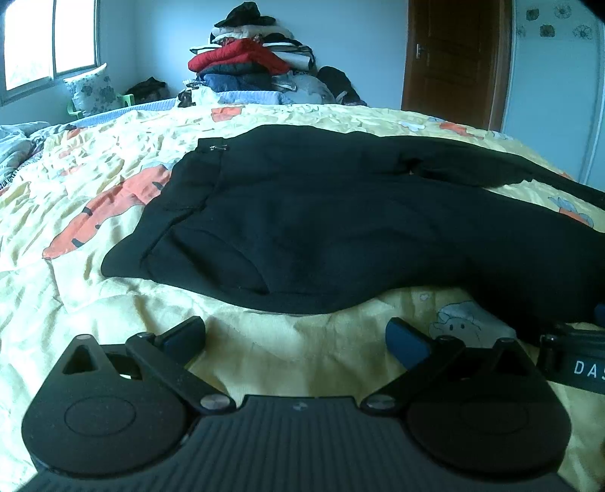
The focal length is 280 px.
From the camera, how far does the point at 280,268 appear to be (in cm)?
17.2

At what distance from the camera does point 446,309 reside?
15.4 centimetres

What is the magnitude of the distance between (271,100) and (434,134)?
2.271ft

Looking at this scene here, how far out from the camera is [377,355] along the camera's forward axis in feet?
0.43

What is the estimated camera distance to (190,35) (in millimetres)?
1942

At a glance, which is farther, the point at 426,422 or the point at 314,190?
the point at 314,190

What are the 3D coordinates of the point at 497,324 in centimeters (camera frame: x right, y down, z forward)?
(12.1, 4.4, 13.6)

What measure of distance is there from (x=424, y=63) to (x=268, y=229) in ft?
8.33

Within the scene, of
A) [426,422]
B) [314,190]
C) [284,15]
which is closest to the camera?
[426,422]

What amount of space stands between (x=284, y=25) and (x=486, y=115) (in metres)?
1.98

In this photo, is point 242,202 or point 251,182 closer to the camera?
point 242,202

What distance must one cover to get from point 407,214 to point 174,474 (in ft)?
0.70

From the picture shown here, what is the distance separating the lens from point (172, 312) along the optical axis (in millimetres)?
151

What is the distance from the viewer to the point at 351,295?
0.16m

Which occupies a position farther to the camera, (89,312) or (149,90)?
(149,90)

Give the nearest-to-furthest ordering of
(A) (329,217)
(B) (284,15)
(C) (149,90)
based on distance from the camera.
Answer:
(A) (329,217), (B) (284,15), (C) (149,90)

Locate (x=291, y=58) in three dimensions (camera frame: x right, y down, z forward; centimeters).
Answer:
(-6.1, -144.8, 173.5)

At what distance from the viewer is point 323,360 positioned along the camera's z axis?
0.423 feet

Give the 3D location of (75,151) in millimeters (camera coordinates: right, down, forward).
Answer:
(-533, -242, 477)

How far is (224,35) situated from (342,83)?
1.05 m

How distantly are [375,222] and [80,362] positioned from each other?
0.633 feet

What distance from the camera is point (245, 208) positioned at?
22.2cm

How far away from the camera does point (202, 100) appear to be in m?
0.87
